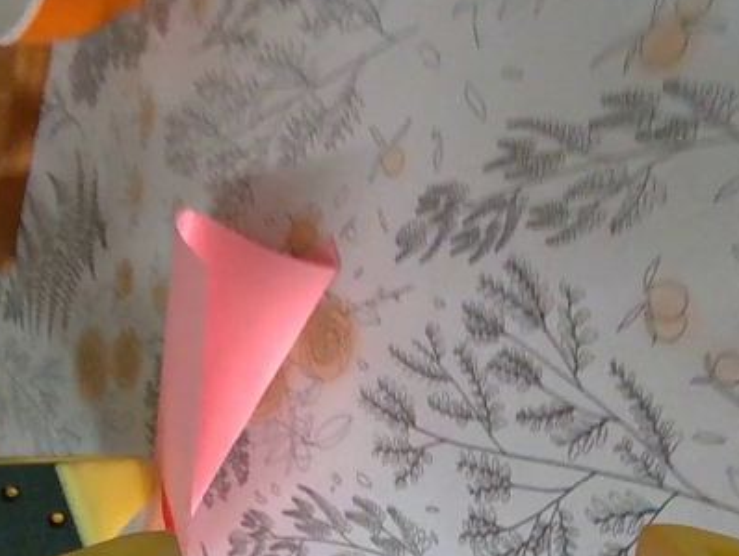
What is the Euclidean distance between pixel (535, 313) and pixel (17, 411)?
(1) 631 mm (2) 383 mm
(2)
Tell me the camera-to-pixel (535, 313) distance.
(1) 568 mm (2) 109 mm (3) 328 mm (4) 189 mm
(4)
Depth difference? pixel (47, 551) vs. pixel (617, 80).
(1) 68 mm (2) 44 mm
(1)
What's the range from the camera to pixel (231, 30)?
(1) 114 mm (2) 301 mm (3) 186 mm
(2)
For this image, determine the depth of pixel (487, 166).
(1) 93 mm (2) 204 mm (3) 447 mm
(2)
